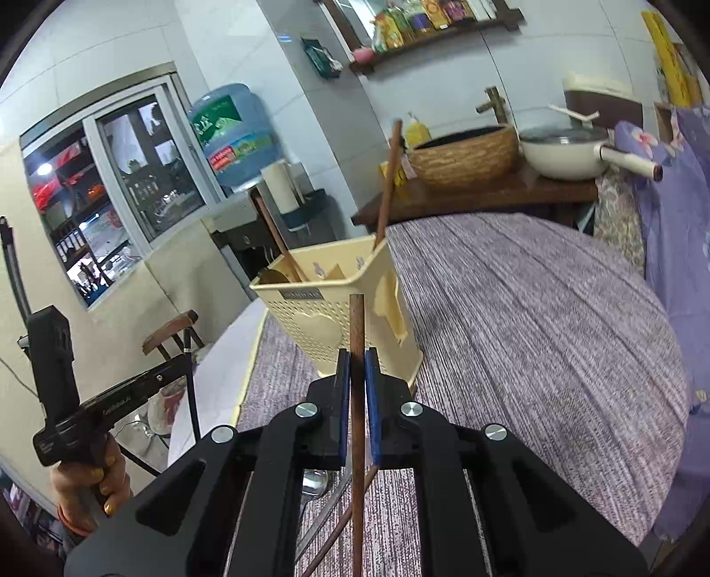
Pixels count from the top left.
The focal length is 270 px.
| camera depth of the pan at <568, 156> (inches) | 17.2 |
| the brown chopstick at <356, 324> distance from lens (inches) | 5.2 |
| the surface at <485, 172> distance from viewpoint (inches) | 25.5 |
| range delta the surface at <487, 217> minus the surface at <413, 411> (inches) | 17.4 |
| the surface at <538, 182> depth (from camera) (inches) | 22.4 |
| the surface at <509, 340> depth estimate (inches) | 10.5 |
